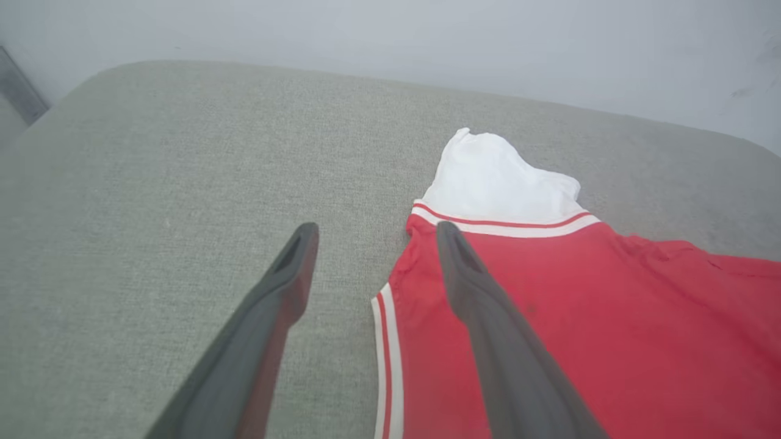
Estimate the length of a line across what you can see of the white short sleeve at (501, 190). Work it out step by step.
Real size ≈ 12.1 cm
Opposite edges: (440, 160), (562, 220)
Size in pixels = √((562 - 440)² + (220 - 160)²) = 136 px
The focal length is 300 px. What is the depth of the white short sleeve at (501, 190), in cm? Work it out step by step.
Distance = focal length × real size / size in pixels = 300 × 12.1 / 136 = 26.7 cm
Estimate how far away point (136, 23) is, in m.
0.487
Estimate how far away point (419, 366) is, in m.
0.182
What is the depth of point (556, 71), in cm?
55.3
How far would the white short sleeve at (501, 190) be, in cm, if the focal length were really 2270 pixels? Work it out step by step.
Distance = focal length × real size / size in pixels = 2270 × 12.1 / 136 = 202.0 cm
